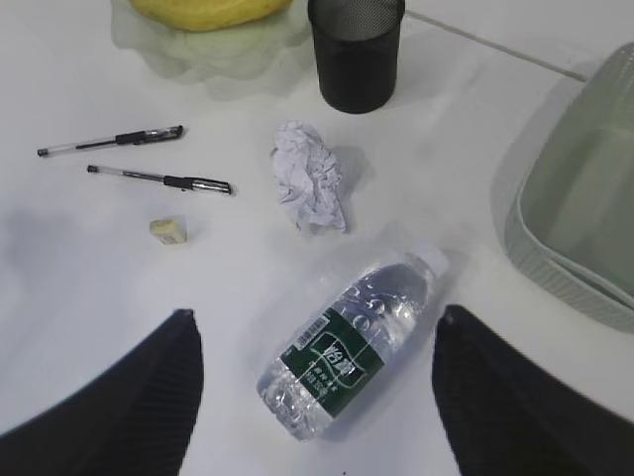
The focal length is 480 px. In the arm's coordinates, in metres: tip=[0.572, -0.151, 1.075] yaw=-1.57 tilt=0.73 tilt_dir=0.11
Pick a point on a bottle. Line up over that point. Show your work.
Bottle: at (347, 351)
Spot straight below the gripper: (341, 351)
Gap right in the image ~ 0.003 m
Gap up in the image ~ 0.000 m
Image right, in the arm's axes = (cos(yaw), sin(yaw)) = (cos(-1.57), sin(-1.57)) = (0.001, -1.000)
Image up, in the arm's axes = (-sin(yaw), cos(yaw)) = (1.000, 0.001)
Move = gap right * image right + gap up * image up = 0.003 * (0.001, -1.000) + 0.000 * (1.000, 0.001) = (0.000, -0.003) m
Goal = tip + move = (0.572, -0.151) + (0.000, -0.003) = (0.572, -0.154) m
Distance to move = sqrt(0.000**2 + (-0.003)**2) = 0.003 m
Already lined up (within 0.02 m)? 0.003 < 0.02, so yes
